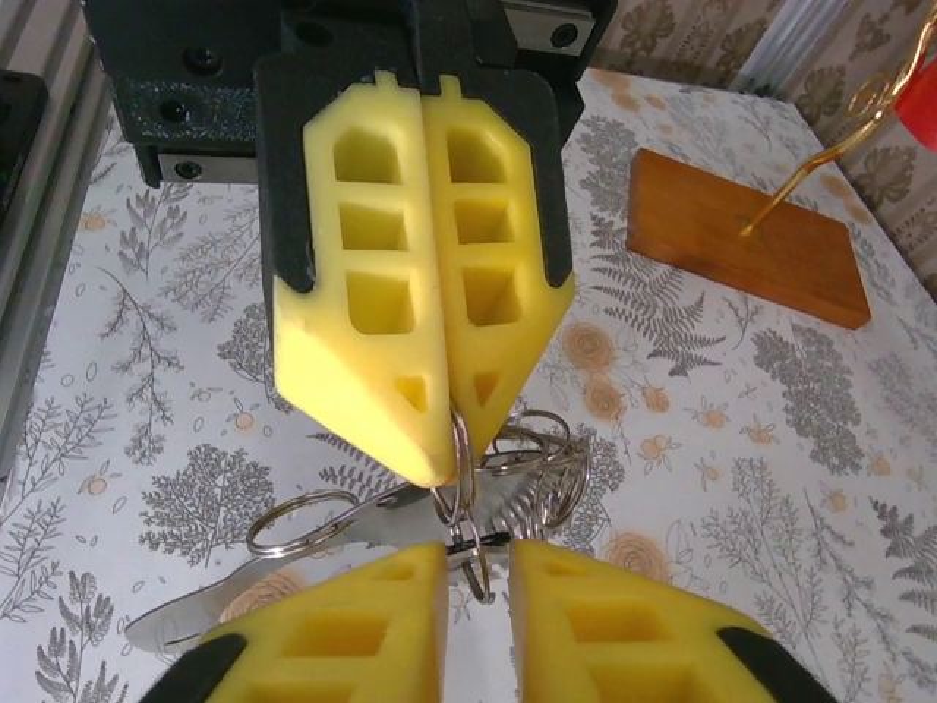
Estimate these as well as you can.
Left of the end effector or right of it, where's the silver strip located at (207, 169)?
left
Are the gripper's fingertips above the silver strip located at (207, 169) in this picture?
no
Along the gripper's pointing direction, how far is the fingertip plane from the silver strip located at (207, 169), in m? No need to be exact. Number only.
0.07
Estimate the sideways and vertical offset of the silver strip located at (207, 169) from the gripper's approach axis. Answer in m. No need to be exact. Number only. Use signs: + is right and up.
-0.06, 0.05
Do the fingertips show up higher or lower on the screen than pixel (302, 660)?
higher
